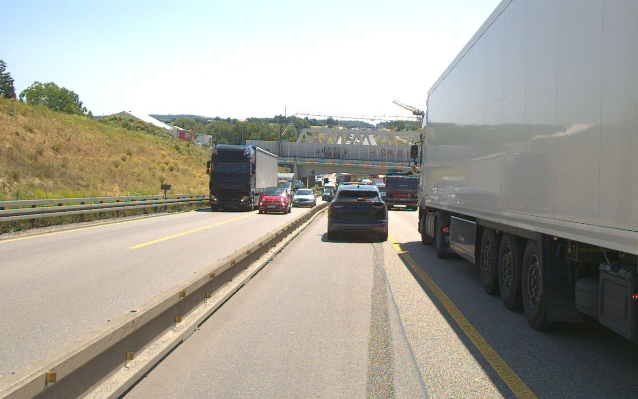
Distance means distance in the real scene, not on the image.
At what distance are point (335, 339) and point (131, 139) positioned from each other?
61435mm

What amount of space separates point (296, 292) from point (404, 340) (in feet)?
11.4

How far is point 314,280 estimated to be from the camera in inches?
454

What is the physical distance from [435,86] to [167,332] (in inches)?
442

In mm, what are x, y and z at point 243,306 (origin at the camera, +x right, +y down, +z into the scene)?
(-970, 1311, 8920)

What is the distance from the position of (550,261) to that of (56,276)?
317 inches

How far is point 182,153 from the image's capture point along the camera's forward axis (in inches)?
3138

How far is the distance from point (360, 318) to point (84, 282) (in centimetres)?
496

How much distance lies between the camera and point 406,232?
24522 millimetres

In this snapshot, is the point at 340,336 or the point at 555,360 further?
the point at 340,336

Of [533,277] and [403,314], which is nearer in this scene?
[533,277]

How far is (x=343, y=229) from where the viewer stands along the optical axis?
1934cm

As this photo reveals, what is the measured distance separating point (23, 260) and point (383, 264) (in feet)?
23.6

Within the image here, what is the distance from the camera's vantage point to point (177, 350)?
648cm

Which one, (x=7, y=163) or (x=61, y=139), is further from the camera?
(x=61, y=139)

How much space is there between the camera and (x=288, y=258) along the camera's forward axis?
14.9 m

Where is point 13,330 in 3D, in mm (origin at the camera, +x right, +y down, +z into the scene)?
(-3190, 1305, 7367)

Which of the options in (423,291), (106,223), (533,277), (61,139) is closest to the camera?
(533,277)

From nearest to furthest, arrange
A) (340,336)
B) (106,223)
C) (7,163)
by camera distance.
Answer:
(340,336)
(106,223)
(7,163)

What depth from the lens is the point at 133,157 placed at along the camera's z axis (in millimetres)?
58793

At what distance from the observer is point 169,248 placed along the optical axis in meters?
17.0

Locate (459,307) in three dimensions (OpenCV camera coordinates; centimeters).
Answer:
(187, 136, 898)

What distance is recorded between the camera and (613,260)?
19.7 feet
